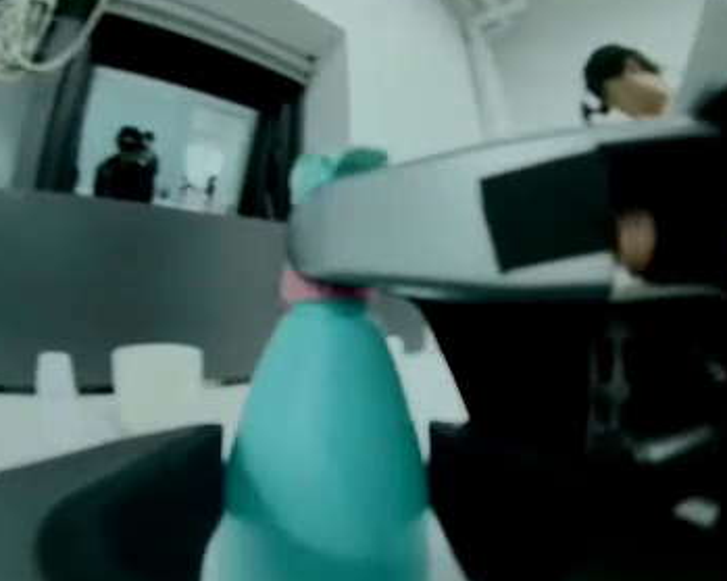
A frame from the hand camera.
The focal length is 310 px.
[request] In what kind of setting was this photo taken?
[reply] Indoors, in a room with white walls
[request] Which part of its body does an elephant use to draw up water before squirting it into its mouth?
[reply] An elephant uses its trunk to draw up water.
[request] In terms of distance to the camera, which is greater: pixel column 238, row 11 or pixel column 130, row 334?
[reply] pixel column 238, row 11
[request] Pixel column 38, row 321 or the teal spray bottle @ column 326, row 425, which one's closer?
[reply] the teal spray bottle @ column 326, row 425
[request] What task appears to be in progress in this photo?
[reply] Gripping or handling a teal object
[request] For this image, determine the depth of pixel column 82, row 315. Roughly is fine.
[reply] 11 inches
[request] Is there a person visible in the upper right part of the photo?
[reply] Yes, there is.
